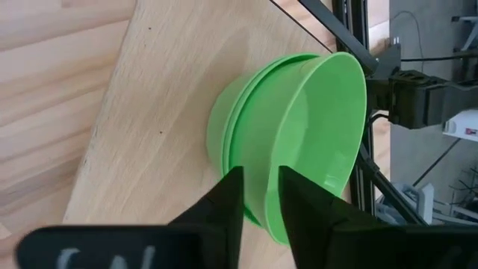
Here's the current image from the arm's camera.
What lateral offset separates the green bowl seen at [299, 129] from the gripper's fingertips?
Roughly 3.9 centimetres right for the green bowl seen at [299, 129].
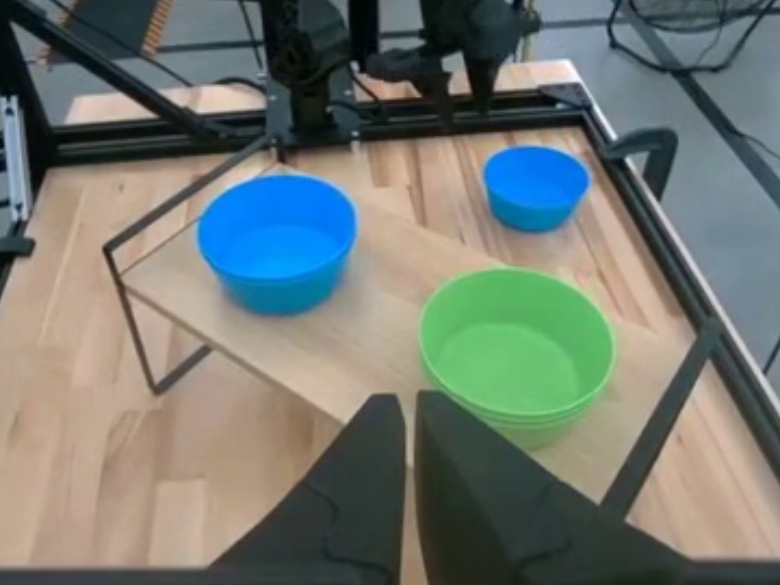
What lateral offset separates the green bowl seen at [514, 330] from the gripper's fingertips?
Roughly 10.6 centimetres right for the green bowl seen at [514, 330].
